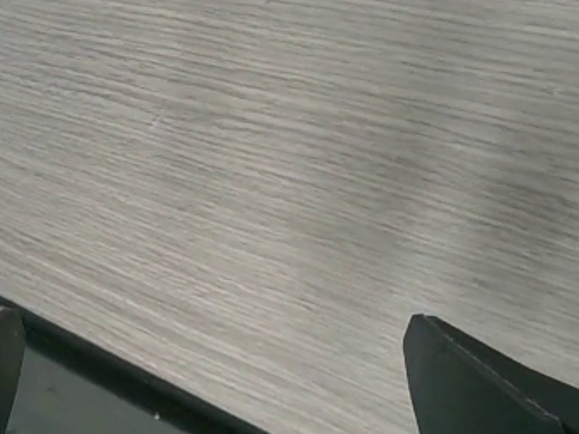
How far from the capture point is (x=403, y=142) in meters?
0.241

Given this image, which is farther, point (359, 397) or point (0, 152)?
point (0, 152)

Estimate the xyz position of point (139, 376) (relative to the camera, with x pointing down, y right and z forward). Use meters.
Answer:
(0.077, -0.072, 0.313)

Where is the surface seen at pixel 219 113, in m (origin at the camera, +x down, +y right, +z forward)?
(-0.042, -0.029, 0.271)

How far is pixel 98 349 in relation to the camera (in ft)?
1.056

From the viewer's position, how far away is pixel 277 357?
27.6 centimetres

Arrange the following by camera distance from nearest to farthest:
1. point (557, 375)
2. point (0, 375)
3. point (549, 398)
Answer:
point (549, 398) < point (0, 375) < point (557, 375)

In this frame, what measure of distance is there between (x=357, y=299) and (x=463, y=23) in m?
0.104

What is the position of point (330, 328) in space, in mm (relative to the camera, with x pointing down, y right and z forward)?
(44, 16, 263)

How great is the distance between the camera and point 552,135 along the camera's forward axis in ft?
0.722

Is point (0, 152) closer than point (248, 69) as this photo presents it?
No

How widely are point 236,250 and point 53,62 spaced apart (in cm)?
12.6

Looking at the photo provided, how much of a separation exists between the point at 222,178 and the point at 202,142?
0.68 inches

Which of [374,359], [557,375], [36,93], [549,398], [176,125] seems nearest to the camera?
[549,398]

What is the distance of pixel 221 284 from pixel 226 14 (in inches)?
4.31

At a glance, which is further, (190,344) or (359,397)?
(190,344)

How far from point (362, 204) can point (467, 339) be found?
124mm

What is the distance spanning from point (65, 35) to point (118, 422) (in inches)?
7.34

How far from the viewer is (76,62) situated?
0.986ft

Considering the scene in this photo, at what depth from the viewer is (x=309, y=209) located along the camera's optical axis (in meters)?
0.260

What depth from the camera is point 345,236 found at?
10.06 inches

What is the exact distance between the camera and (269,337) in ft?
0.906

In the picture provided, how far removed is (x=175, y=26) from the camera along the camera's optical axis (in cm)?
27.5
